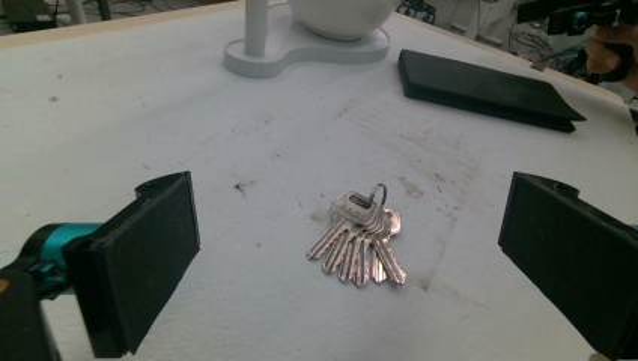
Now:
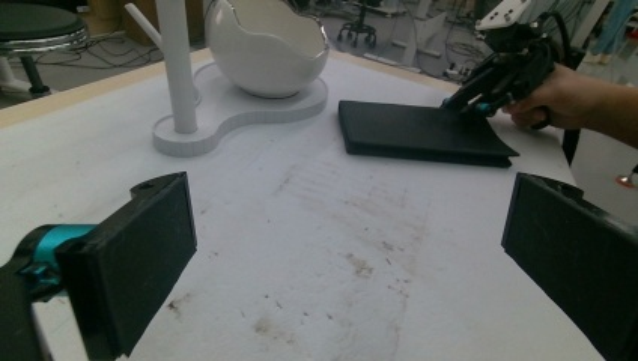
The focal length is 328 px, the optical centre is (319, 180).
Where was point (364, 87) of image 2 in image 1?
[426, 46]
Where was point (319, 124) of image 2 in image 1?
[379, 69]
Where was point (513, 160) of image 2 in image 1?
[577, 125]
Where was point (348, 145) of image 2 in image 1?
[406, 89]
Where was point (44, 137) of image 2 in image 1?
[129, 45]
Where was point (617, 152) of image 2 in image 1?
out of view
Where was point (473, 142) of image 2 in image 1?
[537, 103]
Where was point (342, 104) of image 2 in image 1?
[403, 53]
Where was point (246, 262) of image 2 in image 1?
[304, 166]
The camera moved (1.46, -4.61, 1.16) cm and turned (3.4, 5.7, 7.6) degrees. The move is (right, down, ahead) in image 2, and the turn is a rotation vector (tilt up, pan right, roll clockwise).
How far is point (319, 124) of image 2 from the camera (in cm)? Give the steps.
In image 1: (379, 69)
Lens distortion: small
With the camera's turn undone = (379, 69) rotated by (-3.4, -5.7, -7.6) degrees = (332, 87)
Disparity in y = 87 - 124 = -37 px
Pixels from centre = 87 - 180 = -93 px
Depth = (focal length × move down - pixels from centre × move ahead) / disparity = (328 × (-4.61) - (-93) × 1.16) / (-37) = (-1512.08 - (-107.88)) / (-37) = -1404.2 / (-37) = 38.0 cm
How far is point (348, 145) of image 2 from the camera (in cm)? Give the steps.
In image 1: (406, 89)
Lens distortion: small
With the camera's turn undone = (406, 89) rotated by (-3.4, -5.7, -7.6) degrees = (360, 103)
Disparity in y = 103 - 145 = -42 px
Pixels from centre = 103 - 180 = -77 px
Depth = (focal length × move down - pixels from centre × move ahead) / disparity = (328 × (-4.61) - (-77) × 1.16) / (-42) = (-1512.08 - (-89.32)) / (-42) = -1422.76 / (-42) = 33.9 cm
